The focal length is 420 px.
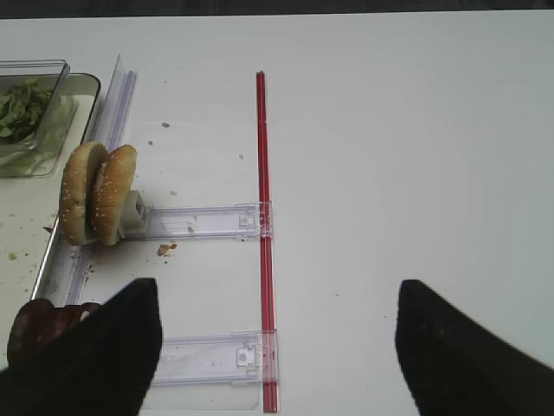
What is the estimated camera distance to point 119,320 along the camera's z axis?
0.093m

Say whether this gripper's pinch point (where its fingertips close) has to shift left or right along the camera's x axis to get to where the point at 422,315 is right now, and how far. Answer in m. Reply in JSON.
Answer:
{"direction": "right", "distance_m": 0.033}

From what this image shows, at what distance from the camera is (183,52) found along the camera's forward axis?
1.865ft

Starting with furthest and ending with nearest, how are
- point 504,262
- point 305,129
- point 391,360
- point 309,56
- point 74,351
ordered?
point 309,56
point 305,129
point 504,262
point 391,360
point 74,351

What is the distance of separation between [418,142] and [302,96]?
5.83 inches

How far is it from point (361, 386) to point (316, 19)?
499mm

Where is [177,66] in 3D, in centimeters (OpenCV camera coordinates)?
(-13.3, -16.7, 55.0)

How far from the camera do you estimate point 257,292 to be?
1.200ft

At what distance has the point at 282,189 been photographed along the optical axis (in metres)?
0.431

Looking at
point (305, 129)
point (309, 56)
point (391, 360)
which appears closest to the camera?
point (391, 360)

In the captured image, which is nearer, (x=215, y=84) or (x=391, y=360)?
(x=391, y=360)

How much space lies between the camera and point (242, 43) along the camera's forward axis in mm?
582

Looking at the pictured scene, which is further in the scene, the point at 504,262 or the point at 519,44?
the point at 519,44

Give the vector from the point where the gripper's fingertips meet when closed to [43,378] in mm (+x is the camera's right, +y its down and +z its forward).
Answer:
(-39, -2, -48)

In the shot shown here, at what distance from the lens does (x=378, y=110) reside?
506mm

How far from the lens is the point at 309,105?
0.509m

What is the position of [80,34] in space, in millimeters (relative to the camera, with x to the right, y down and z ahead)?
(-276, -222, 589)

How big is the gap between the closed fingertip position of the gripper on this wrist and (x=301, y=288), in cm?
25.3

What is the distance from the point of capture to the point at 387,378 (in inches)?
12.81

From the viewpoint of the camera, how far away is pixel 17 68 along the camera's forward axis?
18.75 inches

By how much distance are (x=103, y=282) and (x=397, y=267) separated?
0.849 feet

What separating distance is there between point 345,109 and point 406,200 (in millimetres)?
143

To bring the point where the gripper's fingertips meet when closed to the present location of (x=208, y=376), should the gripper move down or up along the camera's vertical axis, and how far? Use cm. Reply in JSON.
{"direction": "down", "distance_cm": 10.4}

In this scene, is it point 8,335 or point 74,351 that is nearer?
point 74,351

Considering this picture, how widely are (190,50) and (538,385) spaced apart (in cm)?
57.4

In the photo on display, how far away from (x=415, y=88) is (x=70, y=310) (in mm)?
447

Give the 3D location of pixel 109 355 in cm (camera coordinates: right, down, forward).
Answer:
(-3.5, 3.3, 8.8)
